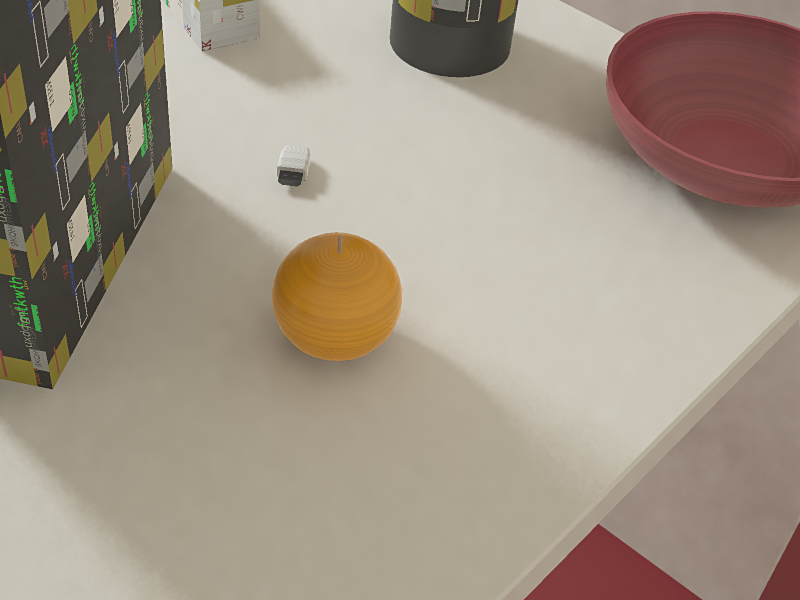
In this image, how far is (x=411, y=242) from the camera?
725 mm

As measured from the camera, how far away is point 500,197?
2.497 feet

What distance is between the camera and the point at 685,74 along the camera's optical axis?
33.12 inches

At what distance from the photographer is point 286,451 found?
607 mm

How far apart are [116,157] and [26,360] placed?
119 mm

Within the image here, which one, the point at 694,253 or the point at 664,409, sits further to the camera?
the point at 694,253

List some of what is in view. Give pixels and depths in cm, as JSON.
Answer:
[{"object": "bowl", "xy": [713, 104], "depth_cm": 84.1}]

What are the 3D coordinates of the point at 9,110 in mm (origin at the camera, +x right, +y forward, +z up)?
(-163, 509, 79)

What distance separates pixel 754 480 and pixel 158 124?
80.3cm

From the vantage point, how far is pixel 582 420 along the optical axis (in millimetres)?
636

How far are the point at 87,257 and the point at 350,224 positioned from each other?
0.17 m

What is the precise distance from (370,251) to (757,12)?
1.697 feet

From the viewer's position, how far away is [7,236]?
0.55m

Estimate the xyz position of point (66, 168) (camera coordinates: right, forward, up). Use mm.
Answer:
(-160, 584, 63)

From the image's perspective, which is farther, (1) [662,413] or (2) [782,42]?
(2) [782,42]

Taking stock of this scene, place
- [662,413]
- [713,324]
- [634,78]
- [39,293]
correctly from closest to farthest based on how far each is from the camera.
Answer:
[39,293]
[662,413]
[713,324]
[634,78]

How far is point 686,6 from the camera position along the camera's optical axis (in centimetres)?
103.2

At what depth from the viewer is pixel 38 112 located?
0.54 meters
